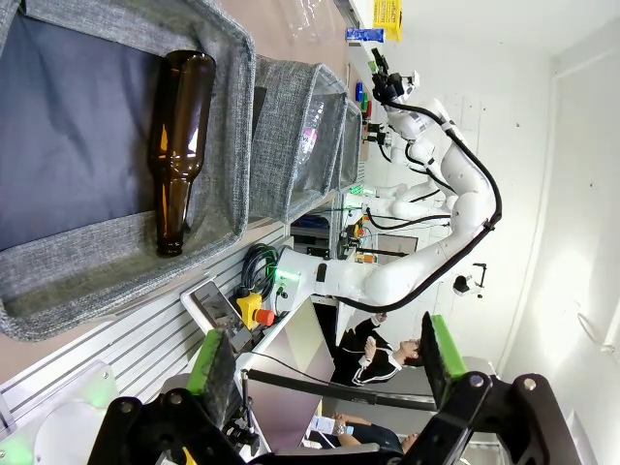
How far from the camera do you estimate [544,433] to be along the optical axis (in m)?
0.064

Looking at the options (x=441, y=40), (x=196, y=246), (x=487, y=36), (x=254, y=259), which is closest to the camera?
(x=196, y=246)

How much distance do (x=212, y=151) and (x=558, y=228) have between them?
3.256 m

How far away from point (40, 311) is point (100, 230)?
11.7 cm

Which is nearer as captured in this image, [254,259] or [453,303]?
[254,259]

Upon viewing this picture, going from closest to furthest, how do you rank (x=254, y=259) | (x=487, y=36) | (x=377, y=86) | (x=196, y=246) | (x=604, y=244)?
(x=196, y=246), (x=254, y=259), (x=377, y=86), (x=604, y=244), (x=487, y=36)

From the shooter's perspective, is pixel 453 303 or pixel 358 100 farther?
pixel 453 303

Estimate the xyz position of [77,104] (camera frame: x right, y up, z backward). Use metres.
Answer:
(-0.178, 0.102, -0.211)

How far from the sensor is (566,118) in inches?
96.28

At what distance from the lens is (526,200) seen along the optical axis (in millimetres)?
3010

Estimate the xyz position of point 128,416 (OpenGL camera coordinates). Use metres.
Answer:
(-0.052, -0.050, -0.081)

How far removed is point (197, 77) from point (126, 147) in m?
0.091

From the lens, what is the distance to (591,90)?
6.358 ft

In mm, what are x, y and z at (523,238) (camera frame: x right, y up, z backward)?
(2170, -5, -3122)

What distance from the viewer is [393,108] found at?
1116 millimetres

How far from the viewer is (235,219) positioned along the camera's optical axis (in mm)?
369

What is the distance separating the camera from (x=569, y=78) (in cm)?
228.2

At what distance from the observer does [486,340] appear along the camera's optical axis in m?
3.531

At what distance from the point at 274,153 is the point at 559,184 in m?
3.252

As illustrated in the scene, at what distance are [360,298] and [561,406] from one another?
7.617 ft

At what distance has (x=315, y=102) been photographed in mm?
615

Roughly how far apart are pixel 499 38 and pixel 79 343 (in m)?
3.505

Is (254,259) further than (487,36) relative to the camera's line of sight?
No
